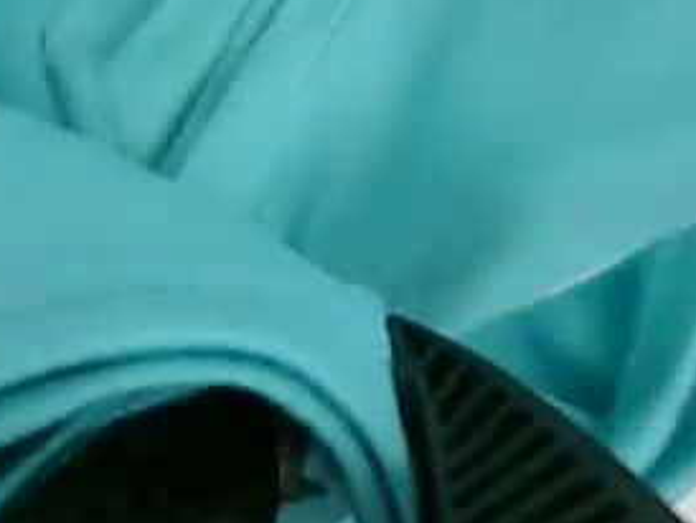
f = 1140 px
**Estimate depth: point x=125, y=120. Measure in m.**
0.20 m

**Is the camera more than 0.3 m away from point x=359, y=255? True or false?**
false

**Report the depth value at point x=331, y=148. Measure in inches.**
8 in

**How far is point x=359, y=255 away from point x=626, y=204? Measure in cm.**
5 cm

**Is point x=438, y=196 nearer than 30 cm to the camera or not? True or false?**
true

